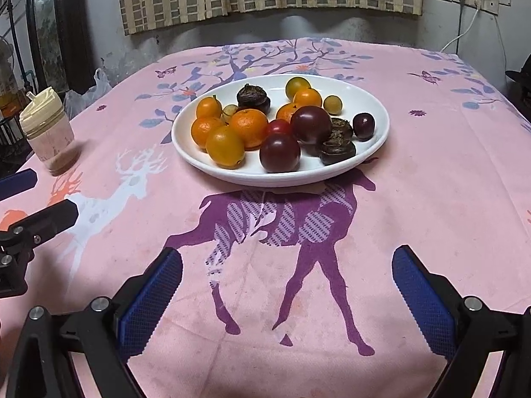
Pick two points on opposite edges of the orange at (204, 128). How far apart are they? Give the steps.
Actual size ~ 3.4 cm
Edge pixels: (194, 141), (214, 117)
Size in the image = sqrt((214 - 194)**2 + (141 - 117)**2) = 31 px
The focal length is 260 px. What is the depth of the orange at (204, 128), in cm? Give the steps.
Depth = focal length * actual size / size in the image = 260 * 3.4 / 31 = 28.5 cm
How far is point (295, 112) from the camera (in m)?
0.263
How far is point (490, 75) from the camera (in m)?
0.928
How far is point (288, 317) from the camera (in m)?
0.152
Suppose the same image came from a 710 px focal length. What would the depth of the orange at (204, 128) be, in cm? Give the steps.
Depth = focal length * actual size / size in the image = 710 * 3.4 / 31 = 77.9 cm
